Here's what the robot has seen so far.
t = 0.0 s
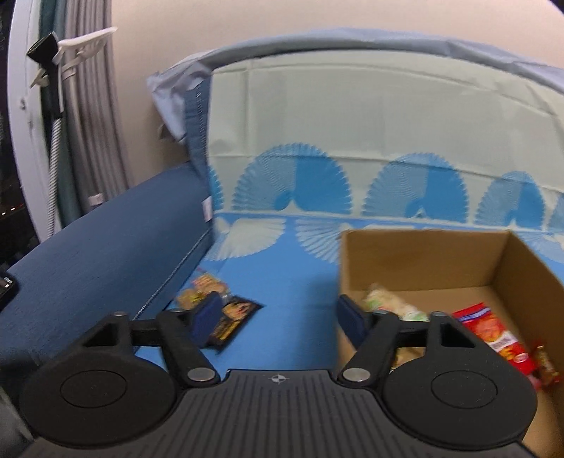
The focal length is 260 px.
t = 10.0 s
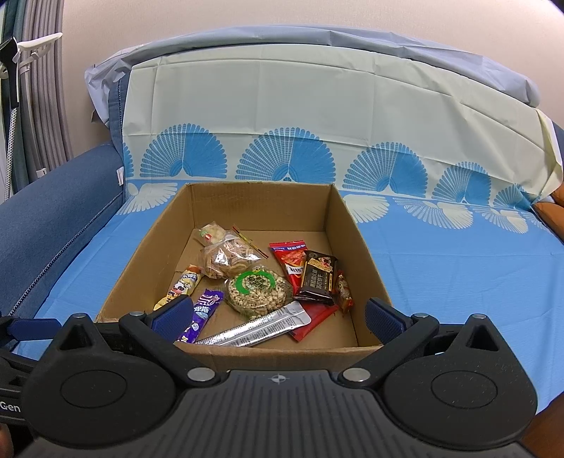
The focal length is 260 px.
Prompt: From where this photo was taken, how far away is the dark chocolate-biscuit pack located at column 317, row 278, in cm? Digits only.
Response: 36.9

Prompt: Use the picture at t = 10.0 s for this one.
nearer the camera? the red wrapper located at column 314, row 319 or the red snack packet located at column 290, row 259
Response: red wrapper

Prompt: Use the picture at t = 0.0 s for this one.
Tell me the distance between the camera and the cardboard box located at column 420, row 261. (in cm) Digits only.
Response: 34.2

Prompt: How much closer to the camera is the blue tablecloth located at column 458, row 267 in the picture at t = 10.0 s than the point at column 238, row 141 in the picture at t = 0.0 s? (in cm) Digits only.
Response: 11.7

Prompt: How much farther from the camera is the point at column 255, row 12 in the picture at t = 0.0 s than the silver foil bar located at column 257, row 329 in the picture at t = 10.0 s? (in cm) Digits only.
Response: 26.6

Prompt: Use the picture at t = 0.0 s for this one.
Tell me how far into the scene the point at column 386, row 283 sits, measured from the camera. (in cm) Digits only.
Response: 37.0

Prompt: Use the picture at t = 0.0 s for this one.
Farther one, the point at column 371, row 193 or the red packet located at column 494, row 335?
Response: point at column 371, row 193

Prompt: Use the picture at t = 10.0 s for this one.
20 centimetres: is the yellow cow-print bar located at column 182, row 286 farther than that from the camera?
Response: Yes.

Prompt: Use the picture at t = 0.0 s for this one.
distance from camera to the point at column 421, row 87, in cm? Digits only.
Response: 47.3

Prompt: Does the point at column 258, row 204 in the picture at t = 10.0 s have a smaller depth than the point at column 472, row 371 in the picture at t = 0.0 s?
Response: No.

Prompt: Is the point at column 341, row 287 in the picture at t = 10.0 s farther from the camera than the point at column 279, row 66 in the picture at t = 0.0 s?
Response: No.

